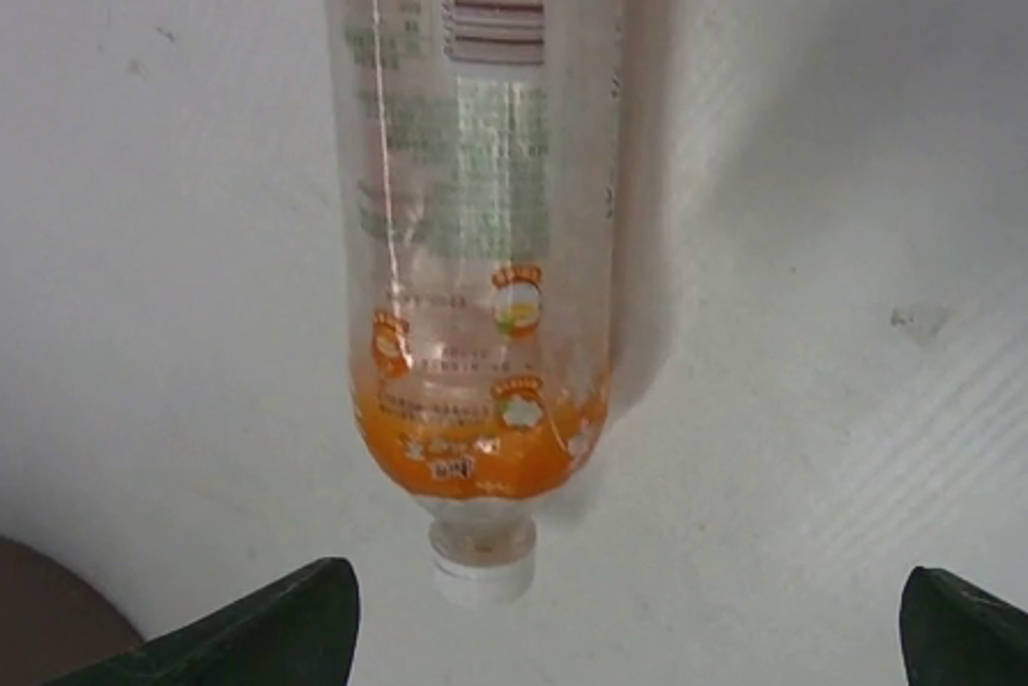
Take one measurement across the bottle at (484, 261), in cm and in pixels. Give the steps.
True span ≈ 6.0 cm
Opposite edges: (348, 261), (610, 261)
Span in pixels = 610 − 348 = 262 px
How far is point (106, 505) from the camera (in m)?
0.353
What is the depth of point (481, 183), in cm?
18.6
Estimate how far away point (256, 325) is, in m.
0.290
